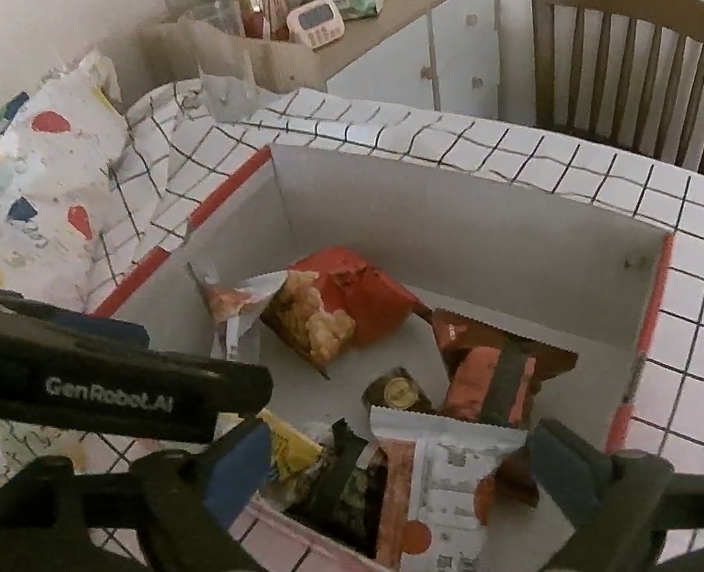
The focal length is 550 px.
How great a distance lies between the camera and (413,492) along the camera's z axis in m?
0.238

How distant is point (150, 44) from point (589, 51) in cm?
79.3

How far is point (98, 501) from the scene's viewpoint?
79mm

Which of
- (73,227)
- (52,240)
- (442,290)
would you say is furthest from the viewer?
(73,227)

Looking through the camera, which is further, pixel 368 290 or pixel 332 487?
pixel 368 290

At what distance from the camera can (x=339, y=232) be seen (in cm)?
38.7

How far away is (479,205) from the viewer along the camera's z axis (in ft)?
1.014

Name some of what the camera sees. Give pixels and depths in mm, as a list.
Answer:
- balloon-print bag [18,167]: 462 mm
- white-and-orange packet [441,480]: 235 mm
- cluttered sideboard [342,20]: 736 mm

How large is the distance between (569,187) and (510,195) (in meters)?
0.176

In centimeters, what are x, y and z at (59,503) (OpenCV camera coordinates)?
(-4.6, 3.3, 7.1)

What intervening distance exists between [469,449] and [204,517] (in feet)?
0.606

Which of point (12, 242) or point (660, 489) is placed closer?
point (660, 489)

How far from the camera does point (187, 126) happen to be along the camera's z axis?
1.896 ft

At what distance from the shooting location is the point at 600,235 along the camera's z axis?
27.2 centimetres

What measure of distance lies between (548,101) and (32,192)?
97.4cm

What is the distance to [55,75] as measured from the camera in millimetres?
638

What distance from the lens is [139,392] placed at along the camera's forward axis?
11.3 centimetres

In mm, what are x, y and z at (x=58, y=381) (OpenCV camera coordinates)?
(-61, 19, 101)
